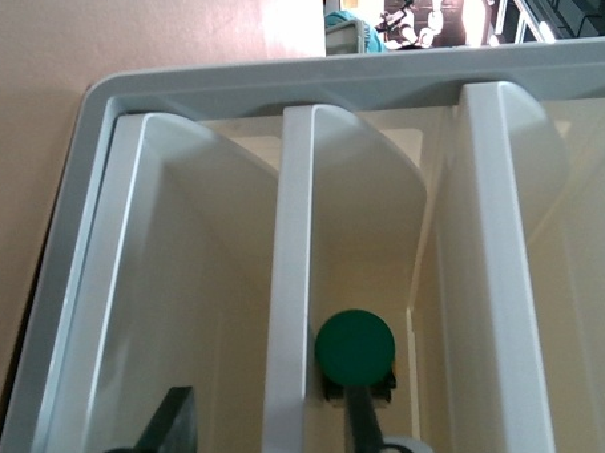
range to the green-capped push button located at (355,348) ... 25.1 cm
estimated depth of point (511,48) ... 18.6 cm
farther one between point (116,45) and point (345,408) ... Point (116,45)
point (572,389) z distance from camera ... 24.9 cm
